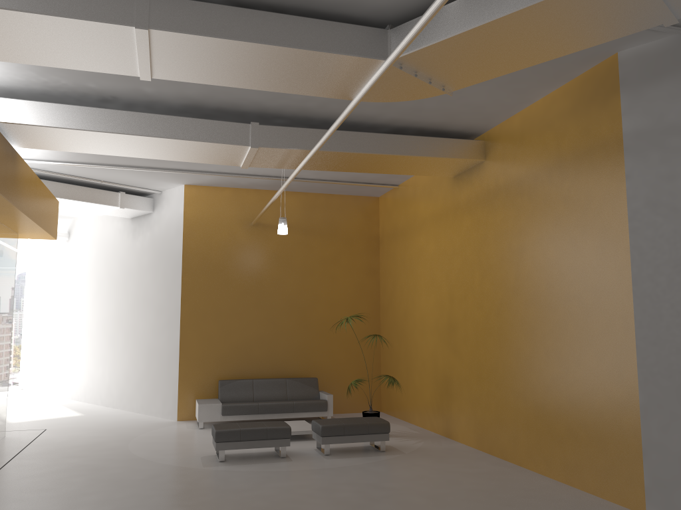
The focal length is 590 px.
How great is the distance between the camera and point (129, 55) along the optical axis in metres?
5.17

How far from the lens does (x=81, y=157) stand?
9624mm

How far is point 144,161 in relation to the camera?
9860 millimetres

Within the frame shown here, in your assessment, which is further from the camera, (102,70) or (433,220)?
(433,220)

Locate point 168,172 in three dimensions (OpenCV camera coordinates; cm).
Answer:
(-310, -148, 1063)

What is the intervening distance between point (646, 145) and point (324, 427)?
17.1 ft

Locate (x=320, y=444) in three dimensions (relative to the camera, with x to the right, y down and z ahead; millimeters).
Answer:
(-291, 2723, 8459)

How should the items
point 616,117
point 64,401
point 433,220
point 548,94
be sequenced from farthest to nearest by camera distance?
point 64,401 → point 433,220 → point 548,94 → point 616,117

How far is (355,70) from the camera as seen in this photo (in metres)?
5.49

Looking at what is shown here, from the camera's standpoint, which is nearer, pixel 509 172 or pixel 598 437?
pixel 598 437

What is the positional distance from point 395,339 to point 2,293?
267 inches

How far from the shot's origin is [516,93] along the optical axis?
23.1 feet

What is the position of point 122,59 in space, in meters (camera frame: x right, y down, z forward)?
(-1.94, -1.74, 5.25)

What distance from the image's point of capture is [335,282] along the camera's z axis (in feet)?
39.8

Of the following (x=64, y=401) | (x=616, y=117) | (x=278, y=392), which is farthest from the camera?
(x=64, y=401)

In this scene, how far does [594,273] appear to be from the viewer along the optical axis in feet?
20.3

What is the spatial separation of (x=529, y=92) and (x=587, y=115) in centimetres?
87

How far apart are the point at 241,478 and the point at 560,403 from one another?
374 cm

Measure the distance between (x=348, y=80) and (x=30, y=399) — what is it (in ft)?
41.4

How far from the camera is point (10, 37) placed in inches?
191

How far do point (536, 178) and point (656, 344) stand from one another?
2.54 meters

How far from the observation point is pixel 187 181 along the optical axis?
1126 cm
